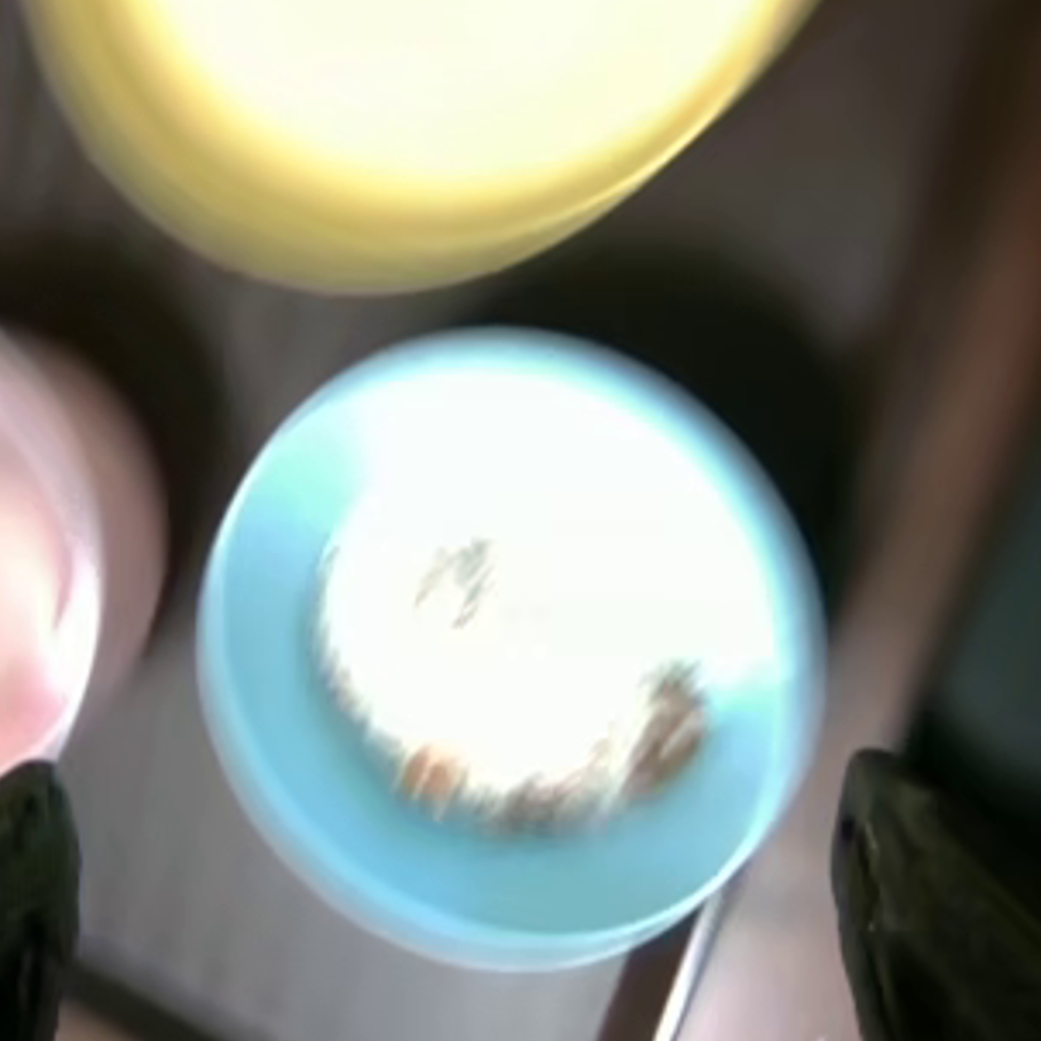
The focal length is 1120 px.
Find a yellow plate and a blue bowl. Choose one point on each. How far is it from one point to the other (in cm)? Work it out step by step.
Yellow plate: at (393, 36), depth ≈ 25.1 cm
Blue bowl: at (499, 410), depth ≈ 24.4 cm
Gap across the image ≈ 8.8 cm
Depth gap = 25.1 - 24.4 = 0.7 cm
Straight-line distance = √(gap across the image² + depth gap²) = √(8.8² + 0.7²) = 8.8 cm
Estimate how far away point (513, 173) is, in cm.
24.7
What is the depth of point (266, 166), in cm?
26.0
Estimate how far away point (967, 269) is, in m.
0.219
